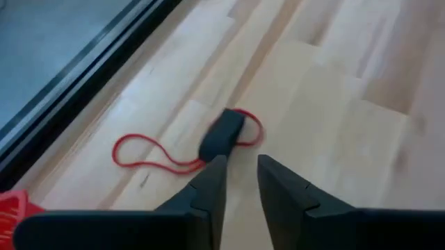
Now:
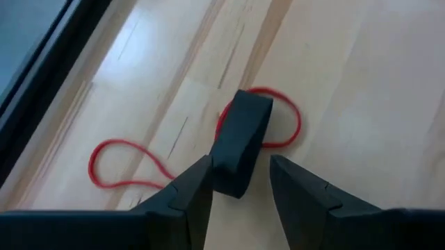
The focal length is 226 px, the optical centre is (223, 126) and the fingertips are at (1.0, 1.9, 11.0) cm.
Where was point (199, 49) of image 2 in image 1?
[201, 82]
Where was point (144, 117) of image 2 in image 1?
[157, 121]
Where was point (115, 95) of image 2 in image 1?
[138, 105]
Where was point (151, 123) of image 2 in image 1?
[163, 125]
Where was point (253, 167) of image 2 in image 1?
[229, 155]
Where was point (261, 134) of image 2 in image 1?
[236, 136]
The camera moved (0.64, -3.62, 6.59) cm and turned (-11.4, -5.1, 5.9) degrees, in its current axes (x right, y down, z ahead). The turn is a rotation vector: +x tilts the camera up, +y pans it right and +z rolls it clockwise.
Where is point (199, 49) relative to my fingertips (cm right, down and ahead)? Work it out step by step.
Match in image 1: (201, 82)
Lens distortion: small
Without the rotation = (201, 82) rotated by (11.4, 5.1, -5.9) degrees = (213, 35)
Parallax in x = 213 - 199 = 14 px
Pixels from centre = 213 - 223 = -10 px
Depth = (focal length * move right - pixels from centre * move ahead) / parallax = (226 * 0.64 - (-10) * 6.59) / 14 = (144.64 - (-65.9)) / 14 = 210.54 / 14 = 15.0 cm
Right of the camera = (x - centre x) * depth / focal length = (199 - 223) * 15.0 / 226 = -1.6 cm
Down from the camera = (y - centre y) * depth / focal length = (49 - 126) * 15.0 / 226 = -5.1 cm
From the fingertips = (right, down, depth) - fingertips = (-1.6, -5.1, 15.0) - (1.0, 1.9, 11.0) = (-2.6, -7.0, 4.0) cm
Between the fingers? no
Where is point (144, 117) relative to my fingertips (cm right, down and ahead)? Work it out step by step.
Match in image 1: (157, 121)
Lens distortion: small
Without the rotation = (157, 121) rotated by (11.4, 5.1, -5.9) degrees = (175, 82)
Parallax in y = 82 - 117 = -35 px
Pixels from centre = 82 - 126 = -44 px
Depth = (focal length * move down - pixels from centre * move ahead) / parallax = (226 * (-3.62) - (-44) * 6.59) / (-35) = (-818.12 - (-289.96)) / (-35) = -528.16 / (-35) = 15.1 cm
Right of the camera = (x - centre x) * depth / focal length = (144 - 223) * 15.1 / 226 = -5.3 cm
Down from the camera = (y - centre y) * depth / focal length = (117 - 126) * 15.1 / 226 = -0.6 cm
From the fingertips = (right, down, depth) - fingertips = (-5.3, -0.6, 15.1) - (1.0, 1.9, 11.0) = (-6.3, -2.5, 4.1) cm
Between the fingers? no
